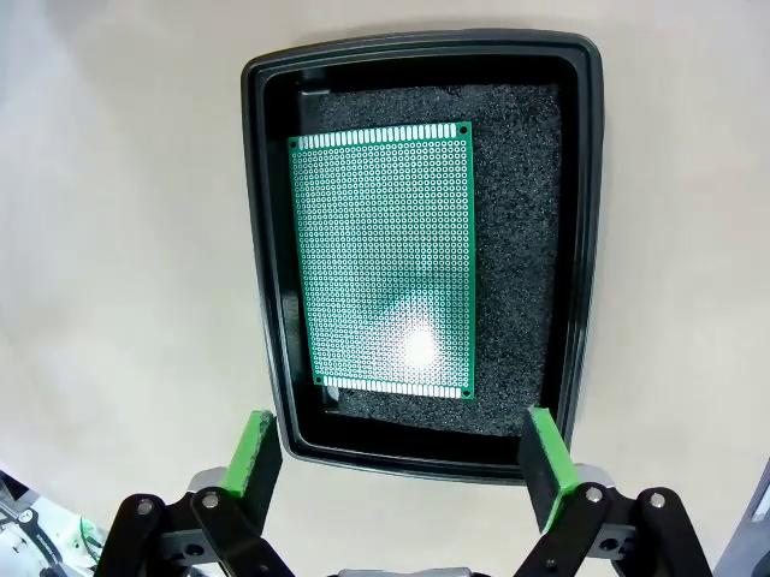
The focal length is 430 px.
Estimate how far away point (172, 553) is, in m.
0.084
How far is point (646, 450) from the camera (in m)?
0.194
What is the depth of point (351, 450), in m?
0.207
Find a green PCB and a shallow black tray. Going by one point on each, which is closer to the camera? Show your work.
Green PCB: at (385, 257), depth ~ 18.6 cm
Shallow black tray: at (584, 241), depth ~ 14.7 cm
Depths: 14.7 < 18.6
Closer to the camera: shallow black tray
